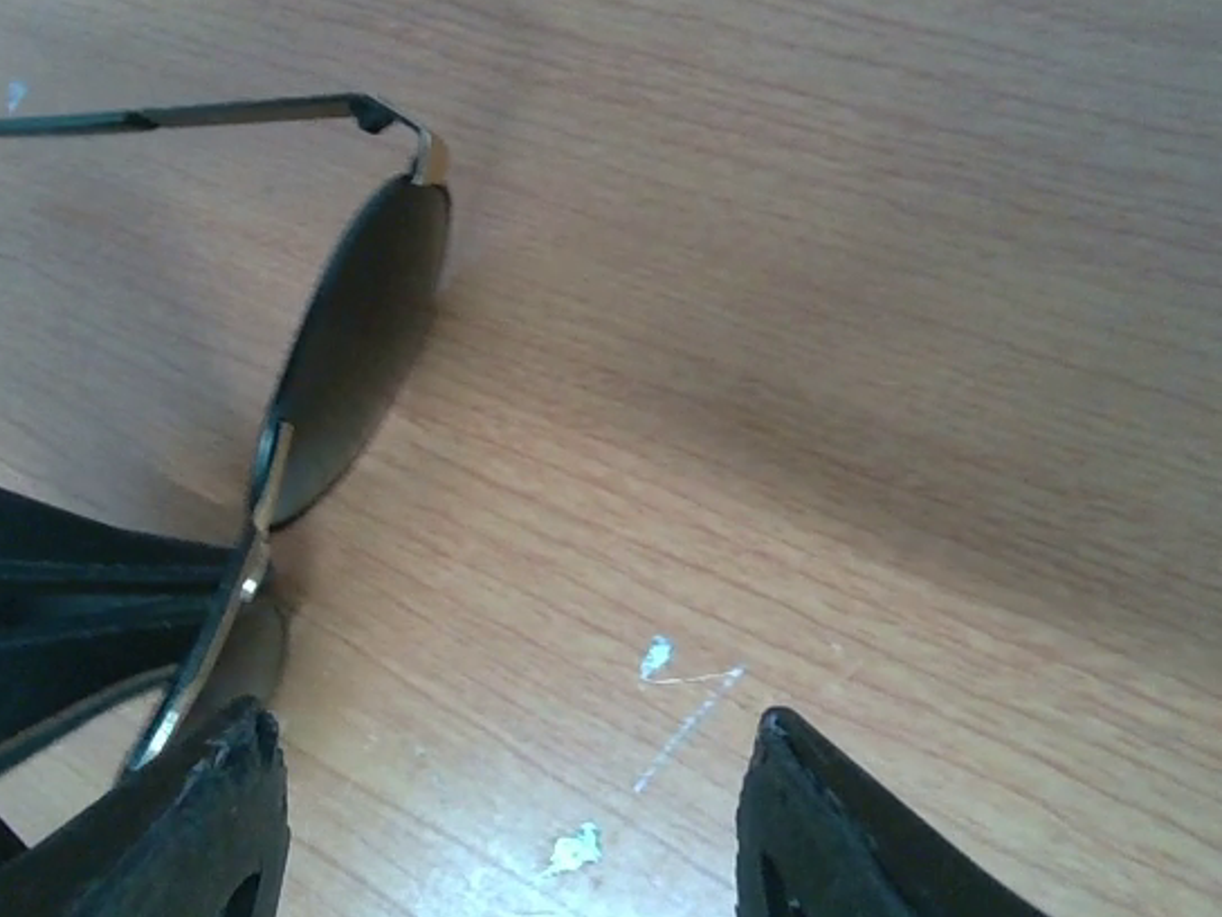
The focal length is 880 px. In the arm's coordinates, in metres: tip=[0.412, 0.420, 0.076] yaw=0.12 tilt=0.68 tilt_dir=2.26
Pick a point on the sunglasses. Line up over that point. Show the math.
Sunglasses: pixel (358, 331)
Spot straight below the gripper: (659, 650)
Error right in the image: about -0.038 m
Error up in the image: about 0.053 m
Image right, in the arm's axes = (cos(yaw), sin(yaw)) = (cos(0.12), sin(0.12)) = (0.993, 0.120)
Image up, in the arm's axes = (-sin(yaw), cos(yaw)) = (-0.120, 0.993)
Move = error right * image right + error up * image up = -0.038 * (0.993, 0.120) + 0.053 * (-0.120, 0.993) = (-0.044, 0.048) m
Target = tip + move = (0.412, 0.420) + (-0.044, 0.048) = (0.368, 0.468) m
Distance to move = sqrt((-0.044)^2 + 0.048^2) = 0.065 m
Lined up before moving (within 0.02 m)? 0.065 >= 0.02, so no
